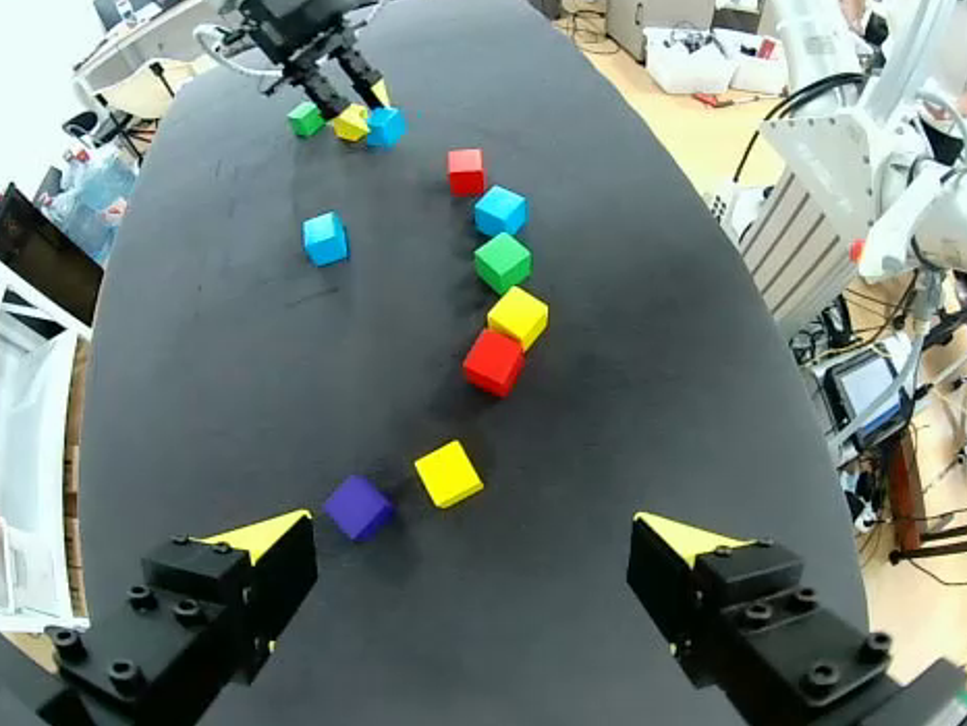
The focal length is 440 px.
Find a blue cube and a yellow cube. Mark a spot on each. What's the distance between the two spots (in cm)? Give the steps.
Blue cube: at (503, 210), depth ≈ 33.0 cm
Yellow cube: at (447, 473), depth ≈ 25.8 cm
Gap across the image ≈ 19.1 cm
Depth gap = 33.0 - 25.8 = 7.2 cm
Total distance = √(gap across the image² + depth gap²) = √(19.1² + 7.2²) = 20.4 cm
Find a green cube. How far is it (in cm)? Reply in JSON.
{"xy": [503, 262], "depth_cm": 31.2}
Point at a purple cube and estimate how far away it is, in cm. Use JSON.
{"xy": [355, 505], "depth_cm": 25.4}
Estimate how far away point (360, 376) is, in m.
0.32
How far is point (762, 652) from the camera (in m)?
0.04
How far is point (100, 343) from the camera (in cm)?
37.0
